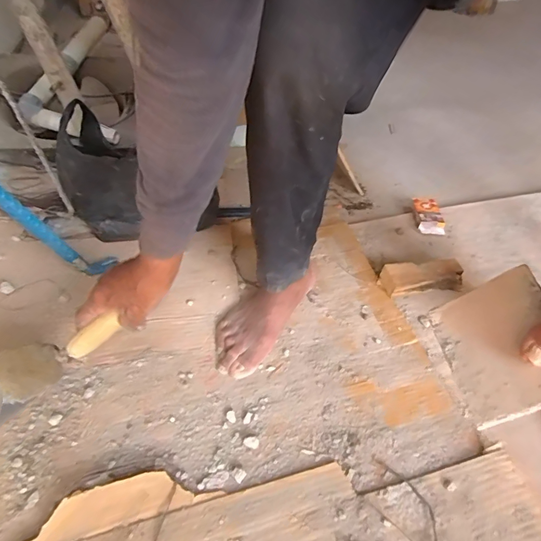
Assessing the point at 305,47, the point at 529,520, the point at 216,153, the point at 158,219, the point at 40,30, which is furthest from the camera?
the point at 40,30

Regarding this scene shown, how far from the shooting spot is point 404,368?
0.605m

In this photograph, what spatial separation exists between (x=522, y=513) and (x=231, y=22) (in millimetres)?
586

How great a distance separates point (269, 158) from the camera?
395 millimetres

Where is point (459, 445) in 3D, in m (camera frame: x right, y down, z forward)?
(0.247, 0.224, 0.527)

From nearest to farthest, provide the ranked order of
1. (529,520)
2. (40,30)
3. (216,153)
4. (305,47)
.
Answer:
(305,47) < (216,153) < (529,520) < (40,30)

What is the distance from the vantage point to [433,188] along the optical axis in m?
0.978

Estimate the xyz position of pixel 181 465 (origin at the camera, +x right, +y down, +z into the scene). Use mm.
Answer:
(-104, 229, 513)

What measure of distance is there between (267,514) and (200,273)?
0.374 metres

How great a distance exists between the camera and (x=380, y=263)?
29.94 inches

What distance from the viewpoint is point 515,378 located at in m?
0.302

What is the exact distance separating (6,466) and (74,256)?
0.310m

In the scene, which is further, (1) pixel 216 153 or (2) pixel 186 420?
(2) pixel 186 420

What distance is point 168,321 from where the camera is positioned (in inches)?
25.33

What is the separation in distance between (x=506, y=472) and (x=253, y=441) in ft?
1.024

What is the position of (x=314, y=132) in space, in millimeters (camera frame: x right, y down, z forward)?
(44, -138, 378)

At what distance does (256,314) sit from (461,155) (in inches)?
33.90

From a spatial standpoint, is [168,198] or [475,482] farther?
[475,482]

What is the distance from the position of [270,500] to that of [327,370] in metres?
0.184

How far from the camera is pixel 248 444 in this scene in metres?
0.523

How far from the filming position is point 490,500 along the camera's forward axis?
48.0 cm

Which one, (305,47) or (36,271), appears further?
(36,271)

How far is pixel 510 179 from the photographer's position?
990mm
